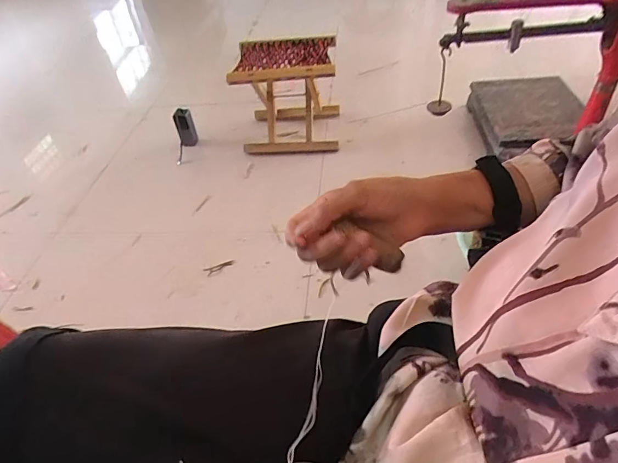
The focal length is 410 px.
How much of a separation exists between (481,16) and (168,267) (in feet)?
3.046

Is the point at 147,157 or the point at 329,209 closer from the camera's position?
the point at 329,209

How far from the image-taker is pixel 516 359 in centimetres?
22.6

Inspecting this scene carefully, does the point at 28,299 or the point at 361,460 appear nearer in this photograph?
the point at 361,460

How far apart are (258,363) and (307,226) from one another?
0.114 m

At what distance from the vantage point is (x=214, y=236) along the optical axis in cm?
115.8

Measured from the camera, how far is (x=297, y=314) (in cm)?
93.5

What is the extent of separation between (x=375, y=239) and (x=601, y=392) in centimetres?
16.8

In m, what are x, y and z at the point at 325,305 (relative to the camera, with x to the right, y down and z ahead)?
(0.037, 0.170, 0.937)

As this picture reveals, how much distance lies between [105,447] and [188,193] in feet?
3.555

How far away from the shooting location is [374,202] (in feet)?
1.067

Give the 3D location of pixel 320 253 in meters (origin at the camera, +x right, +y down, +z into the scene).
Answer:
(0.009, 0.017, 0.322)

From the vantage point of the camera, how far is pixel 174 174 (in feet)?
4.492

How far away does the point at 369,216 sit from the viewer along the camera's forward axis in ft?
1.086

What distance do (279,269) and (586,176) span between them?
0.822 metres

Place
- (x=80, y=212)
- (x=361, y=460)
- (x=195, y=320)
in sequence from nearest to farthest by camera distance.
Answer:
(x=361, y=460) < (x=195, y=320) < (x=80, y=212)

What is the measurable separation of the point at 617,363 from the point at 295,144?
4.383 ft

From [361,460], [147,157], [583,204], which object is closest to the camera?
[583,204]

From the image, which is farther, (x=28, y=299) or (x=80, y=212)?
(x=80, y=212)

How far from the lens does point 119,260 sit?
112.4 centimetres

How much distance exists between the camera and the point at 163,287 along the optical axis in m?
1.023

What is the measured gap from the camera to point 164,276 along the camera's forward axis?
40.93 inches

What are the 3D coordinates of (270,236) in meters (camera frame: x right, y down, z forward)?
(-0.104, 0.014, 1.112)
